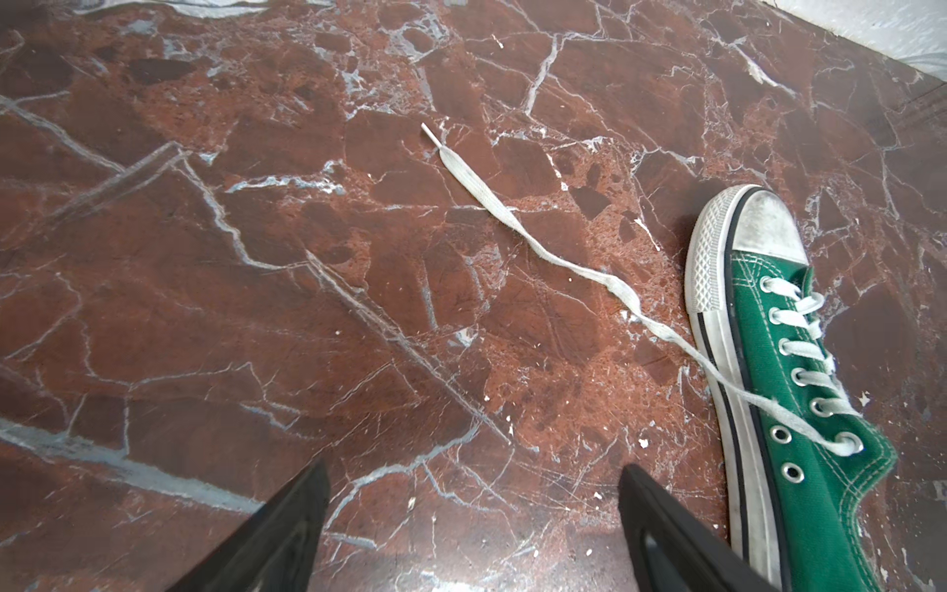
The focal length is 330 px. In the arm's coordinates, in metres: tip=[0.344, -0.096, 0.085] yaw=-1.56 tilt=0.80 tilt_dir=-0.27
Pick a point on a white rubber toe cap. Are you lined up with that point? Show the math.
White rubber toe cap: pixel (767, 235)
Going straight down, the gripper lands at: (424, 451)
Gap right in the picture ~ 0.206 m
Gap up in the picture ~ 0.116 m
Picture right, in the arm's axes = (cos(yaw), sin(yaw)) = (cos(-1.56), sin(-1.56)) = (0.011, -1.000)
Picture up, in the arm's axes = (-sin(yaw), cos(yaw)) = (1.000, 0.011)
Move = gap right * picture right + gap up * picture up = 0.206 * (0.011, -1.000) + 0.116 * (1.000, 0.011) = (0.118, -0.205) m
Goal = tip + move = (0.344, -0.096) + (0.118, -0.205) = (0.462, -0.301) m
Distance to move = sqrt(0.118**2 + (-0.205)**2) = 0.237 m
Lined up (within 0.02 m)? 0.237 >= 0.02, so no
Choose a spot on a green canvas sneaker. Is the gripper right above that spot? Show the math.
Green canvas sneaker: pixel (797, 486)
Going straight down, the gripper lands at: (424, 451)
Gap right in the picture ~ 0.190 m
Gap up in the picture ~ -0.018 m
Picture right, in the arm's axes = (cos(yaw), sin(yaw)) = (cos(-1.56), sin(-1.56)) = (0.011, -1.000)
Picture up, in the arm's axes = (-sin(yaw), cos(yaw)) = (1.000, 0.011)
Move = gap right * picture right + gap up * picture up = 0.190 * (0.011, -1.000) + (-0.018) * (1.000, 0.011) = (-0.016, -0.190) m
Goal = tip + move = (0.344, -0.096) + (-0.016, -0.190) = (0.328, -0.286) m
Distance to move = sqrt((-0.016)**2 + (-0.190)**2) = 0.191 m
Lined up (within 0.02 m)? 0.191 >= 0.02, so no
